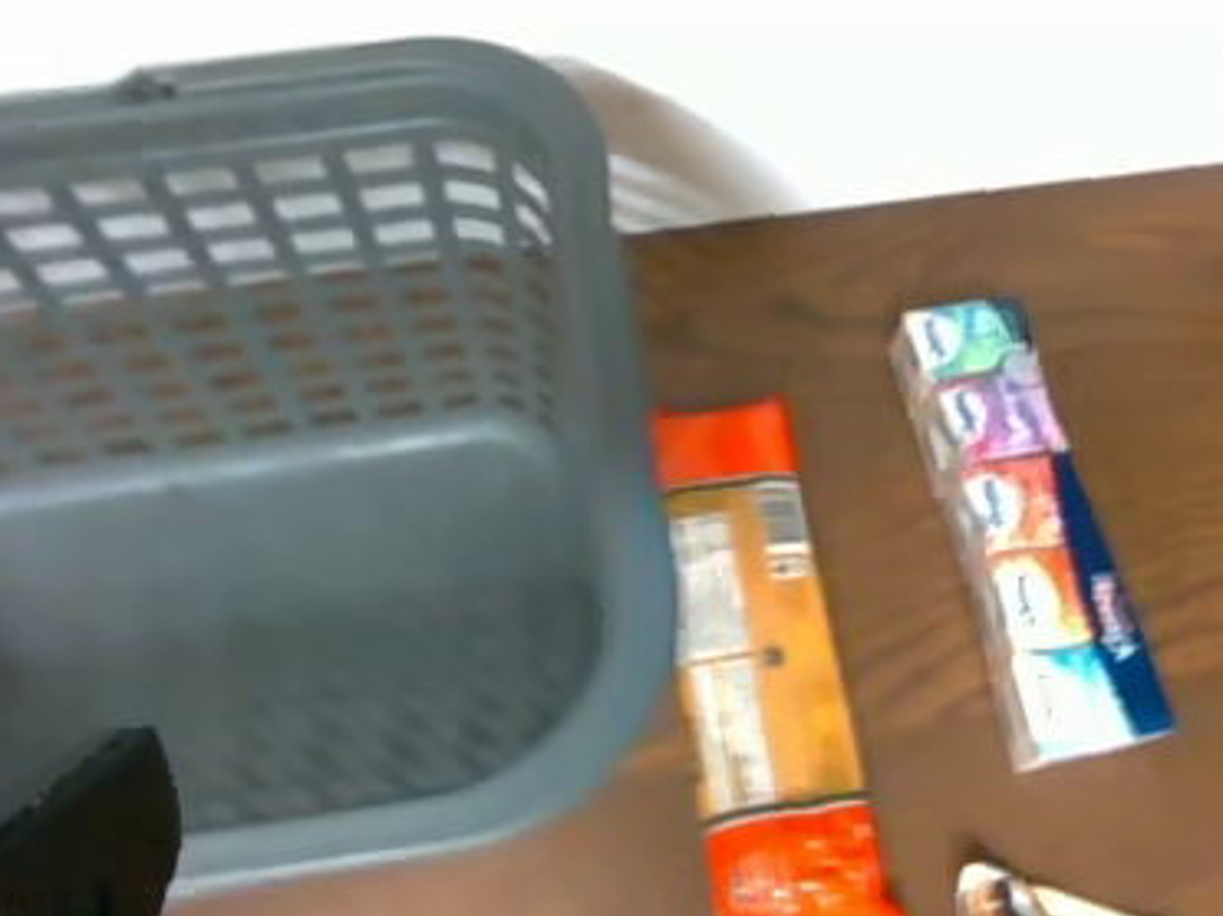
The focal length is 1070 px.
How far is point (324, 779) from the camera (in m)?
0.526
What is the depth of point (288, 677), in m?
0.549
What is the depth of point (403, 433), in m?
0.610
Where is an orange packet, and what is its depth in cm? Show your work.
Position in the image: (773, 677)
Opposite edges: (685, 700), (842, 678)
Size in the image = sqrt((842 - 685)**2 + (700 - 678)**2) = 159 px
Real size ~ 8.2 cm
Distance = focal length * real size / size in the image = 1070 * 8.2 / 159 = 55.2 cm
